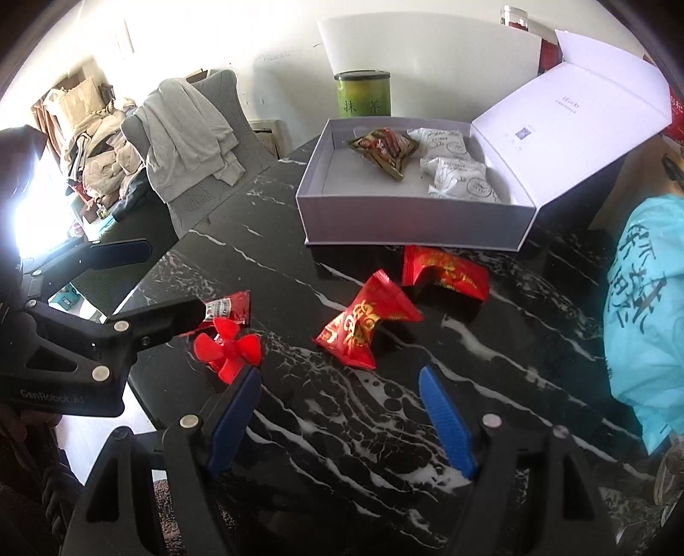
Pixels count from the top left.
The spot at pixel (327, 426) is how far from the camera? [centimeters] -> 16.4 centimetres
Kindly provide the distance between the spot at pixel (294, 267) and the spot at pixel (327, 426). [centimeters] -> 14.8 centimetres
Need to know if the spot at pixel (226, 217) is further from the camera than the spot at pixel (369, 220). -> yes
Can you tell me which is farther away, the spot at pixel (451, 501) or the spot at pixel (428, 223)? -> the spot at pixel (428, 223)
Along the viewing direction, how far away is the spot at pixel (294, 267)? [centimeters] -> 24.8 centimetres
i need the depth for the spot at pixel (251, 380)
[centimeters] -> 10.6 centimetres
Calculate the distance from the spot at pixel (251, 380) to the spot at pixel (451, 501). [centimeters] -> 14.9 centimetres
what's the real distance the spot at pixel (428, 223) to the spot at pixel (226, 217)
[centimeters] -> 25.0 centimetres
